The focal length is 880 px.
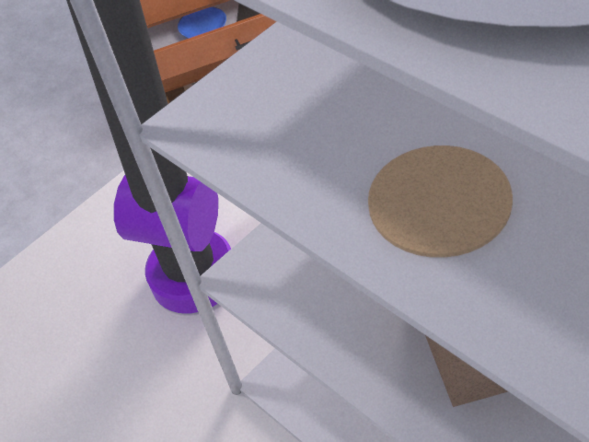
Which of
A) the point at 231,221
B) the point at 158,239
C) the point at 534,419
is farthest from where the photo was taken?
the point at 231,221

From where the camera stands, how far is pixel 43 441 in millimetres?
944

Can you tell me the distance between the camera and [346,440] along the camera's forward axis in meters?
0.885

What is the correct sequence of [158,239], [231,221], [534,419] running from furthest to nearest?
1. [231,221]
2. [158,239]
3. [534,419]

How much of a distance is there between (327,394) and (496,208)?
427mm

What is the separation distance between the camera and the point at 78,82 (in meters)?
2.745

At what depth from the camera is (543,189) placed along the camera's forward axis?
1.835ft

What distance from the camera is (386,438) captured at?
88.0cm

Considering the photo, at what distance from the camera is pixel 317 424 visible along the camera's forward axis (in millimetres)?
901

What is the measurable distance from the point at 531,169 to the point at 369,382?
0.760 feet

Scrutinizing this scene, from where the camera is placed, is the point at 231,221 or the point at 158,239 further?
the point at 231,221

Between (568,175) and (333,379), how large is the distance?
10.26 inches

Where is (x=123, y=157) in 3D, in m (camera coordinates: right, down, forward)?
(-0.170, -0.063, 0.874)

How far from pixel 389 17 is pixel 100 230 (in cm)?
80.1

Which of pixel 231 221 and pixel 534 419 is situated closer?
pixel 534 419

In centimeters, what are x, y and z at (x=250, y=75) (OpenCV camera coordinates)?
(-3.3, -11.1, 67.1)

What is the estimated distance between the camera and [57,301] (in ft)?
3.488

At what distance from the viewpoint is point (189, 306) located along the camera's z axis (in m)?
1.007

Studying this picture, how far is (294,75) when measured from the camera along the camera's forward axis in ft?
2.178

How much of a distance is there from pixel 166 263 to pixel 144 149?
34.6cm

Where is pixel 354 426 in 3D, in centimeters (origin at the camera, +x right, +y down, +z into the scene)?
(6.1, 20.9, 89.4)

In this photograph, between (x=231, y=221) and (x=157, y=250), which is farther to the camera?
(x=231, y=221)

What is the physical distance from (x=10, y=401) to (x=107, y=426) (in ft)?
0.407
